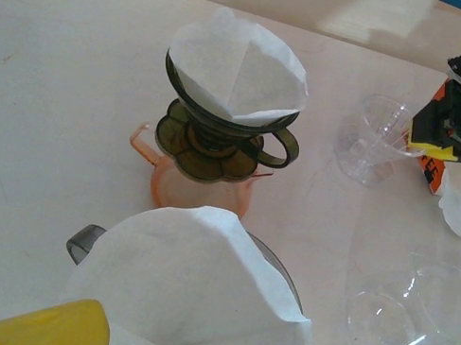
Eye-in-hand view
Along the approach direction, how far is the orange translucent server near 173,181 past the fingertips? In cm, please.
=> 26.7 cm
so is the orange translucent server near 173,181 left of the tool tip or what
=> yes
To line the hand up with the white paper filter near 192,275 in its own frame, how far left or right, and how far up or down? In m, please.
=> 0.050 m left, 0.053 m down
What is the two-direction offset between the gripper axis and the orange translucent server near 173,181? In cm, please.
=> 11.8 cm left, 9.1 cm down
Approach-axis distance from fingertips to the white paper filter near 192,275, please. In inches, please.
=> 3.1 in
